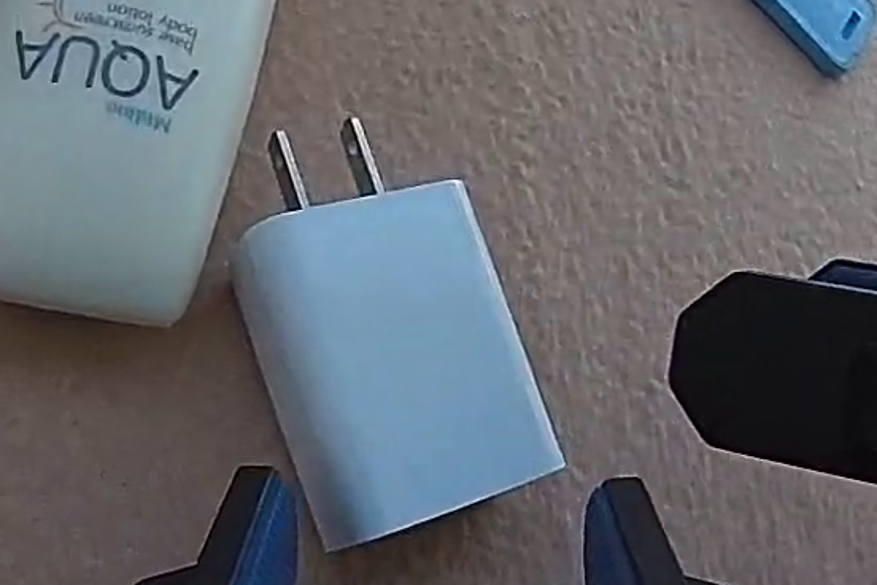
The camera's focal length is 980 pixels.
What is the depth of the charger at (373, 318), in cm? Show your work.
Physical span ≈ 3.6 cm
Opposite edges: (260, 360), (496, 274)
Span in the image = √((496 - 260)² + (360 - 274)²) = 251 px
Depth = focal length · physical span / span in the image = 980 · 3.6 / 251 = 14.1 cm
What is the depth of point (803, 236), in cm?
20.4
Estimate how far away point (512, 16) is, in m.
0.194
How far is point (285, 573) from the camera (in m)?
0.107
